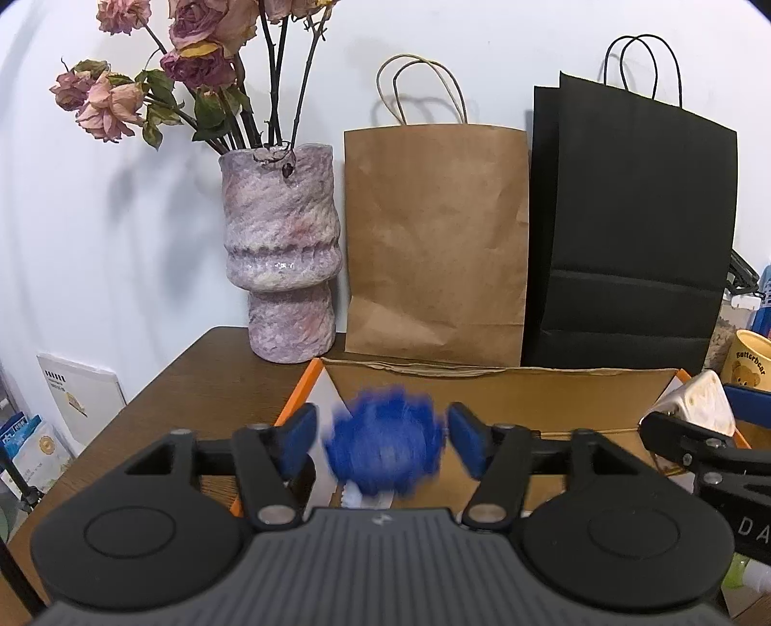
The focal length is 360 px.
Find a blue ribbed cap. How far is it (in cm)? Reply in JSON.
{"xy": [386, 450], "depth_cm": 13.1}
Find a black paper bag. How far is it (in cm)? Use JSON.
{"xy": [631, 231], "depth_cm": 29.5}
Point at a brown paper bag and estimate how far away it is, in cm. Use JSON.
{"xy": [436, 241], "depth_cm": 37.5}
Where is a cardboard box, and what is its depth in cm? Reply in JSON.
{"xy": [506, 385], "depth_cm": 27.4}
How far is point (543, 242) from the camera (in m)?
0.341
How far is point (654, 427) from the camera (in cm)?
12.5
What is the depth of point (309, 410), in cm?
13.8
